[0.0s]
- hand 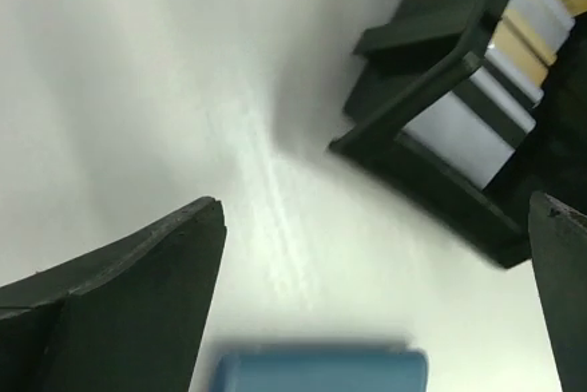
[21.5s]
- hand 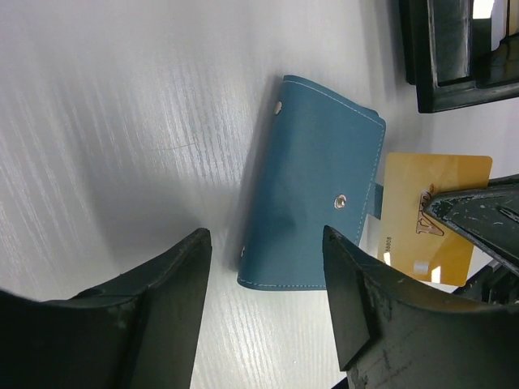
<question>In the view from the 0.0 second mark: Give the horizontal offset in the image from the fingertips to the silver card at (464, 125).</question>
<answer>right 44 mm</answer>
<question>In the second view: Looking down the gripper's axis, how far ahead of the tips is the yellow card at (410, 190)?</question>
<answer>42 mm</answer>
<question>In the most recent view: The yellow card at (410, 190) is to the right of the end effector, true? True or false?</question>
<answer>true</answer>
